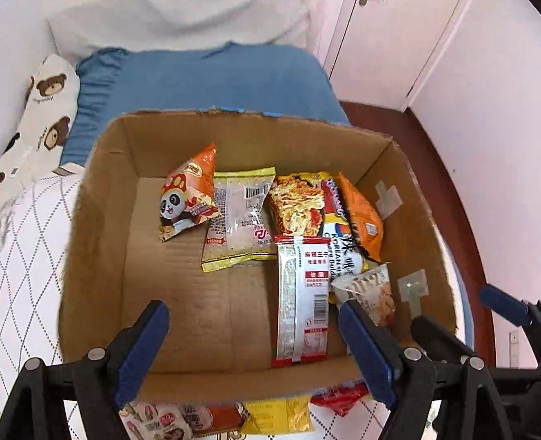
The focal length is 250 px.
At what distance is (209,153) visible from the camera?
26.3 centimetres

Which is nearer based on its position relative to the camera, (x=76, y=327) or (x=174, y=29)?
(x=76, y=327)

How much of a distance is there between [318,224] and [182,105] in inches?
39.46

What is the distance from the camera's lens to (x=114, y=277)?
0.695 feet

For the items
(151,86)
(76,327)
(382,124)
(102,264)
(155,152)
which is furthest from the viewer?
(382,124)

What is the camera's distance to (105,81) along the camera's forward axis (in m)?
0.986

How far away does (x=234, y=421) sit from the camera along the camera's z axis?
0.210 m

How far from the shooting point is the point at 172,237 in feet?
0.884

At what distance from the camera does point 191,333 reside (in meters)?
0.228

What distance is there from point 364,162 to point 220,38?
55.88 inches

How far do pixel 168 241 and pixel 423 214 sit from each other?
29.1 centimetres

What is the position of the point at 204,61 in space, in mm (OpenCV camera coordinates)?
(-344, -890, 1160)

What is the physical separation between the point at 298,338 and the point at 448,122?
68.73 inches

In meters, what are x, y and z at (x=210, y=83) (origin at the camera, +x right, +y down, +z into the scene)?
(-0.282, -0.684, 1.090)

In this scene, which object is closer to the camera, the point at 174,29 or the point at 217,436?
the point at 217,436

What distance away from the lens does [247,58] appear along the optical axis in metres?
1.206

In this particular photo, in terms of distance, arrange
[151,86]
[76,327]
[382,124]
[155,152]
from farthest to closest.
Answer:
[382,124], [151,86], [155,152], [76,327]

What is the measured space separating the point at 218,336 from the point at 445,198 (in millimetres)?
1674

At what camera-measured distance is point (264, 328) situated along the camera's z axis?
0.247m

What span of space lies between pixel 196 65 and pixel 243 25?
1.345 feet

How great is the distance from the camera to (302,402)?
0.665 ft

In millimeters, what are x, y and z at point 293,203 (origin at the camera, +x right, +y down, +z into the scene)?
(26, -19, 290)

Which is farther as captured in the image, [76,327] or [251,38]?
[251,38]
